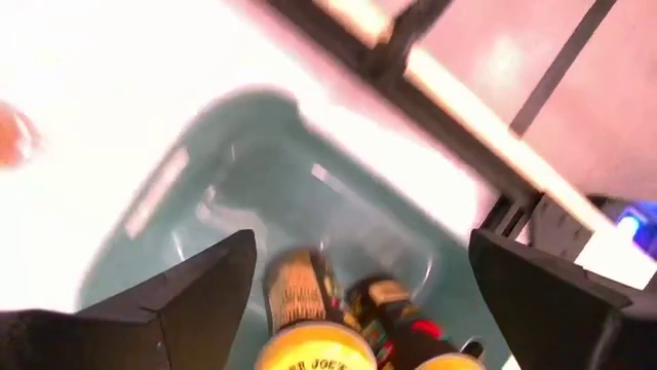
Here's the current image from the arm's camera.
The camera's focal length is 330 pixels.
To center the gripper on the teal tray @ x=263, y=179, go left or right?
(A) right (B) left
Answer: B
